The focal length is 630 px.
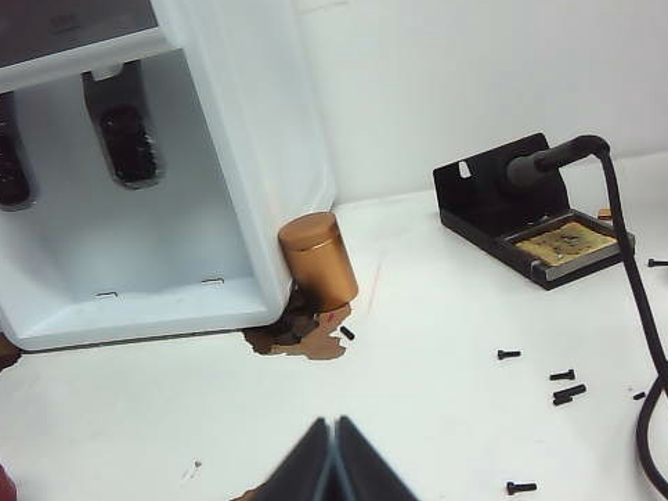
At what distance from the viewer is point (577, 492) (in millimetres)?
290

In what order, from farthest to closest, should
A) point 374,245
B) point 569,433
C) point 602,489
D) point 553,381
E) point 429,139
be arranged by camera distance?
1. point 429,139
2. point 374,245
3. point 553,381
4. point 569,433
5. point 602,489

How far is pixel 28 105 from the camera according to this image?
1.510ft

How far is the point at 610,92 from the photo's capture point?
607mm

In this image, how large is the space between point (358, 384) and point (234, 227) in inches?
6.65

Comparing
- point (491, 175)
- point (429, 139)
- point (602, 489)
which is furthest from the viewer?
point (429, 139)

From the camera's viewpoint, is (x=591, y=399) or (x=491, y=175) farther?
(x=491, y=175)

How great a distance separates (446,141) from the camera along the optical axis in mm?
652

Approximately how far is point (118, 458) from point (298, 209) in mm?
249

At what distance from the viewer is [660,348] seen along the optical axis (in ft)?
0.91

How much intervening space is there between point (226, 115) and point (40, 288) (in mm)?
253

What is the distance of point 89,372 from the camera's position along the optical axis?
483 millimetres

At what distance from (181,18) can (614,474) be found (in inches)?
13.51

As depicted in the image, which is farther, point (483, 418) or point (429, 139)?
point (429, 139)

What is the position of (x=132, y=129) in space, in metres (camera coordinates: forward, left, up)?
(0.425, 0.136, 0.082)

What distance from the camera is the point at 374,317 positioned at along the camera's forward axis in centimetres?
46.2

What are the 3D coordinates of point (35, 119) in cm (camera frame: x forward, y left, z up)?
(46.4, 22.0, 9.6)

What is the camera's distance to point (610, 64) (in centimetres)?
59.7

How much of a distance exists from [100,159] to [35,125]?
5.2 centimetres

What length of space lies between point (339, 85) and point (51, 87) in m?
0.28

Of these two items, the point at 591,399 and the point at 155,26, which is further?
the point at 155,26

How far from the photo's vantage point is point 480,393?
1.190ft

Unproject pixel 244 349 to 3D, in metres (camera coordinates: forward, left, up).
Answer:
(0.460, 0.066, -0.073)
